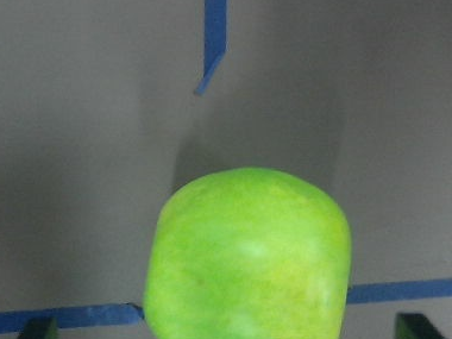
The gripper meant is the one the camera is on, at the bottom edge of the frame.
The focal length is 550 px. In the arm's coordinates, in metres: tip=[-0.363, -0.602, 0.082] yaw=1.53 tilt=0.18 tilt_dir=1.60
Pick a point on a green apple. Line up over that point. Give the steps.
Green apple: at (245, 290)
Spot straight below the gripper: (202, 291)
Error right in the picture ≈ 0.013 m
Error up in the picture ≈ 0.002 m
Picture right, in the arm's axes = (cos(yaw), sin(yaw)) = (cos(1.53), sin(1.53)) = (0.041, 0.999)
Picture up, in the arm's axes = (-sin(yaw), cos(yaw)) = (-0.999, 0.041)
Move = error right × picture right + error up × picture up = 0.013 × (0.041, 0.999) + 0.002 × (-0.999, 0.041) = (-0.001, 0.013) m
Goal = tip + move = (-0.363, -0.602) + (-0.001, 0.013) = (-0.364, -0.589) m
Length of the move = √((-0.001)² + 0.013²) = 0.013 m
Lined up before moving (within 0.02 m)? 0.013 < 0.02, so yes
